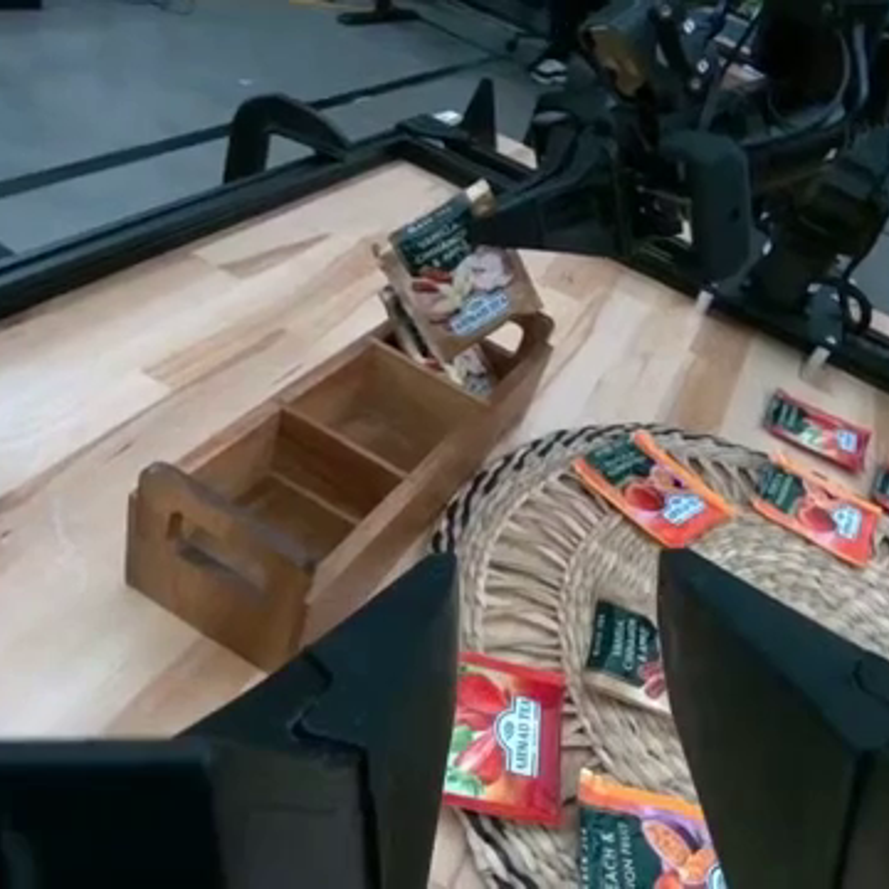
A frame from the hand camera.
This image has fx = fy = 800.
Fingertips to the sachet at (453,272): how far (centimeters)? 31.7cm
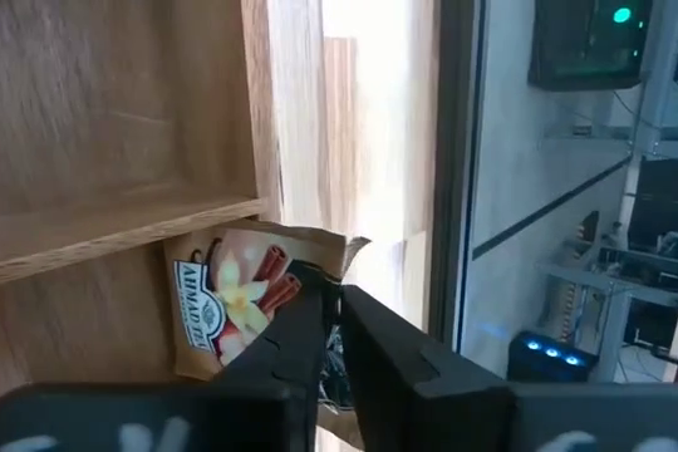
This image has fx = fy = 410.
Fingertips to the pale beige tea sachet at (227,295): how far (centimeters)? 3.1cm
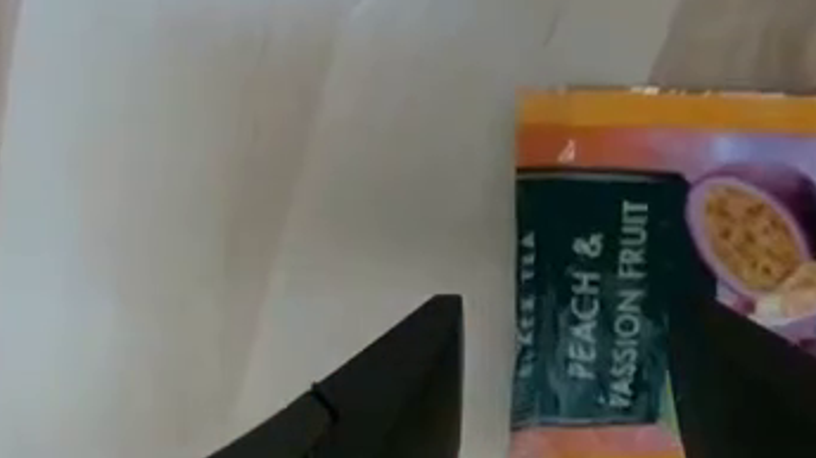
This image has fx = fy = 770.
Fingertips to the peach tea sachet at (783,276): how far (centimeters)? 3.3cm
